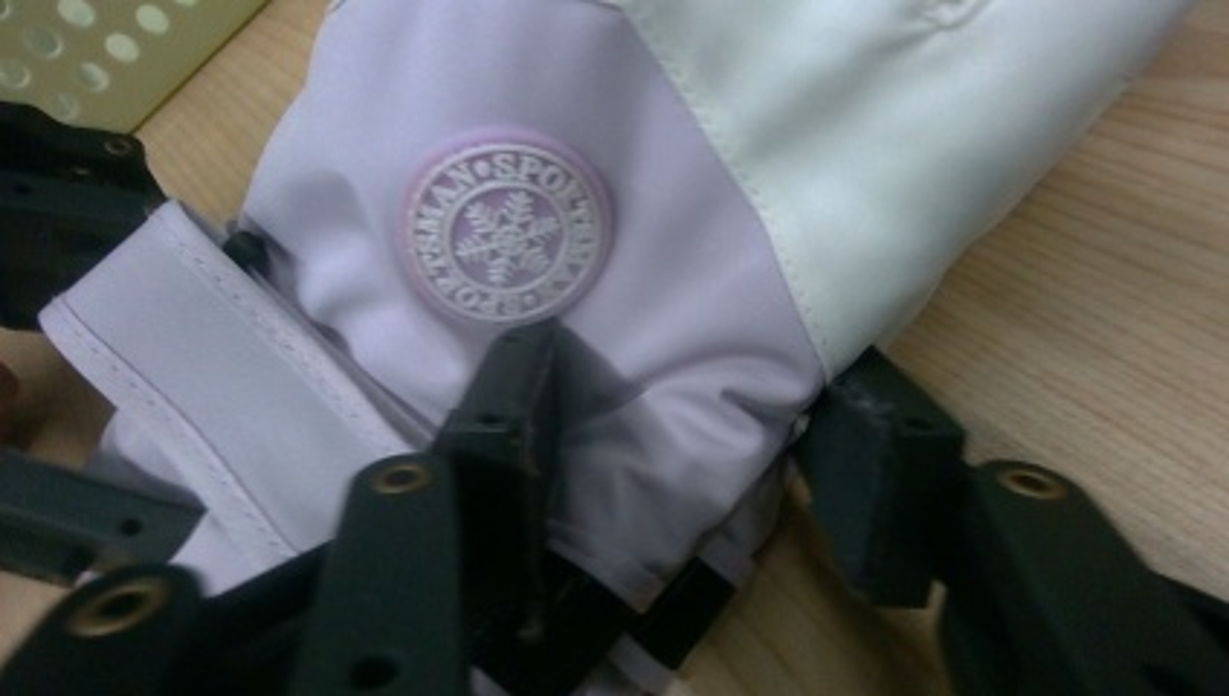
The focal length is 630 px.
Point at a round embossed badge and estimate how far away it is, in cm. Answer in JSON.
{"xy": [508, 213], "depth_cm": 9.2}
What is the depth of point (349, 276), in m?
0.10
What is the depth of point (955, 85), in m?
0.07
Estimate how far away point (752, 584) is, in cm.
10.7
